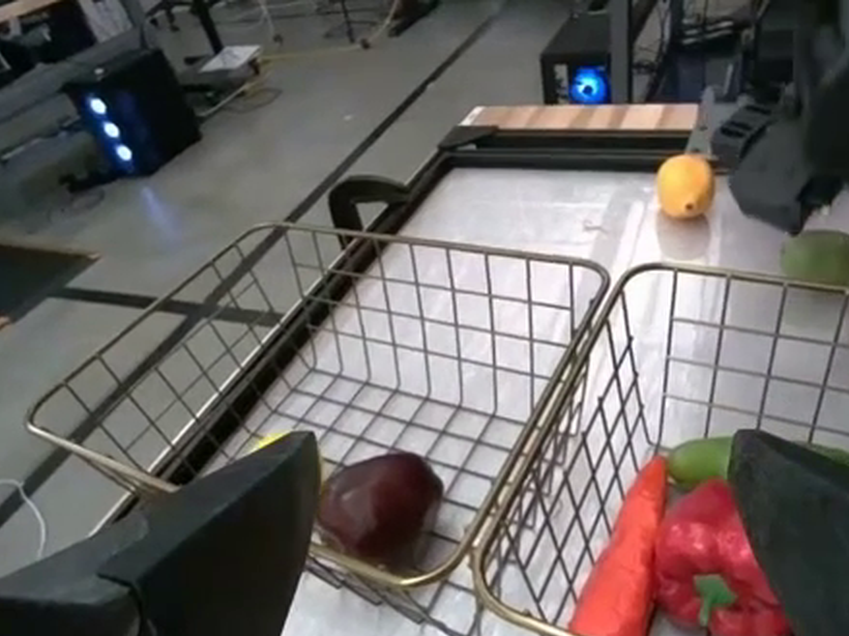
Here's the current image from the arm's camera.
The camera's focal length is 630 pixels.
is the yellow-orange fruit thinner than 40 millimeters across
Answer in JSON. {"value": false}
How far from the camera would you say the yellow-orange fruit is? [millimeters] Answer in JSON. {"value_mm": 596}
